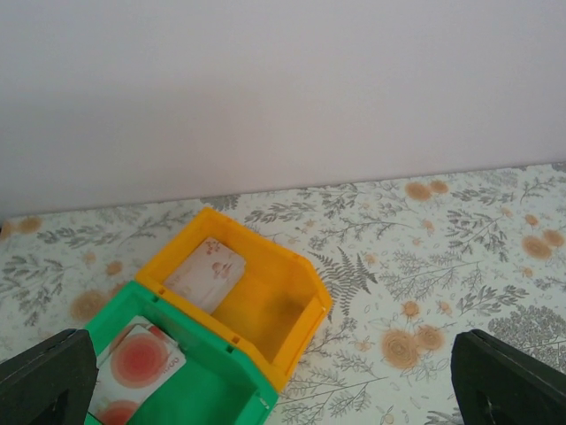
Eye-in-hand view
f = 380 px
Which lies at a shorter distance from the camera: the point at (548, 66) or the point at (180, 406)? Reply in plain English.
Answer: It looks like the point at (180, 406) is nearer.
i need the depth for the point at (508, 139)
(Unit: inches) Reply in plain English.
Answer: I'd say 24.4 inches.
How far away from the viewer does the point at (290, 101) sit? (Unit: inches) Reply in plain English.
Answer: The depth is 18.5 inches.
The point at (259, 337) nearer to the lens than the point at (67, 228)?
Answer: yep
what's the real distance the point at (202, 268) to the point at (508, 139)
(Unit: inches) Reply in plain English.
Answer: 20.4 inches
Distance of the point at (202, 268) from the lens? (Unit: inches) Reply in plain English.
Answer: Depth: 17.1 inches.
